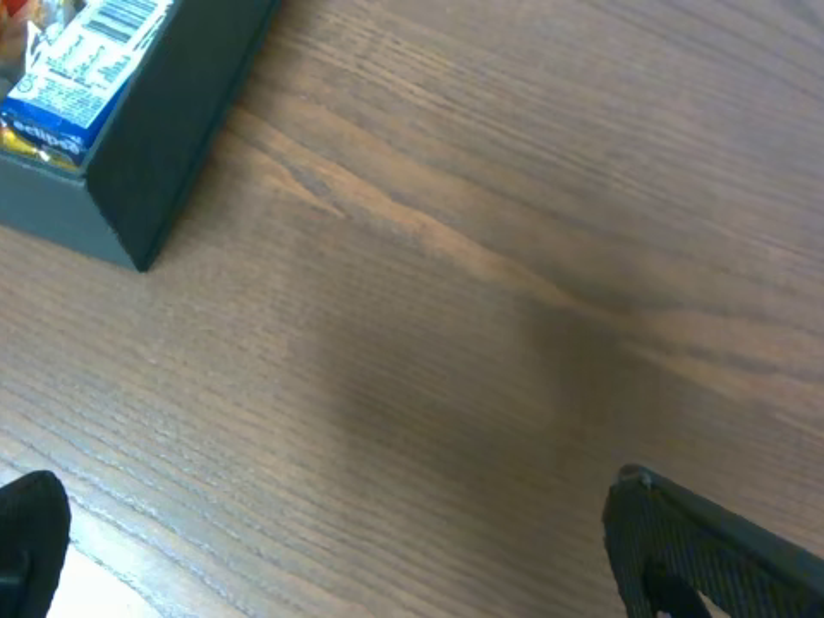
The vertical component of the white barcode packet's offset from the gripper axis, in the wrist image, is 5.4 centimeters up.
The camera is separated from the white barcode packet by 19.0 centimeters.
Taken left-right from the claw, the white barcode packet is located 9.5 centimeters to the left.
